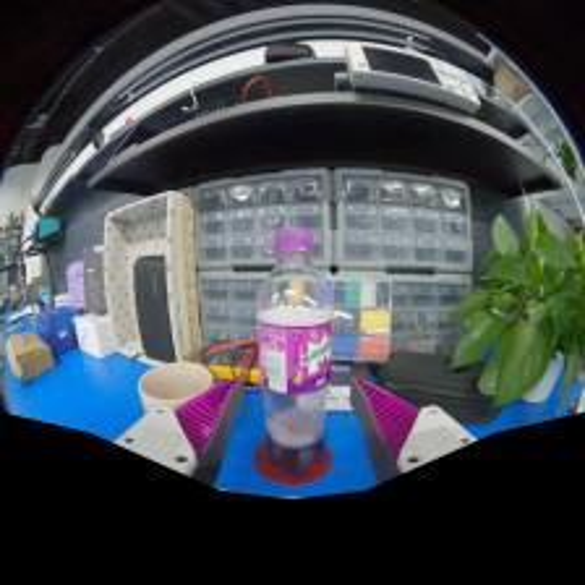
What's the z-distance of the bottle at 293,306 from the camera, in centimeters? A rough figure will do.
I'd estimate 15 cm.
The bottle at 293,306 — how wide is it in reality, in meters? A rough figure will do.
It measures about 0.05 m.
